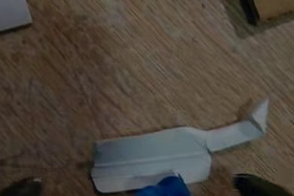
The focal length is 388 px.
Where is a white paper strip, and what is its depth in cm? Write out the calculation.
Position in the image: (167, 155)
Edges: (91, 176), (264, 132)
Apparent size = sqrt((264 - 91)^2 + (176 - 132)^2) = 179 px
Real size: about 5.8 cm
Distance from the camera = focal length * real size / apparent size = 388 * 5.8 / 179 = 12.6 cm
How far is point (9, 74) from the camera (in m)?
0.12
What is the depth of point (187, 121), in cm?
12.6
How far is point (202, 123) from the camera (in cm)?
12.7
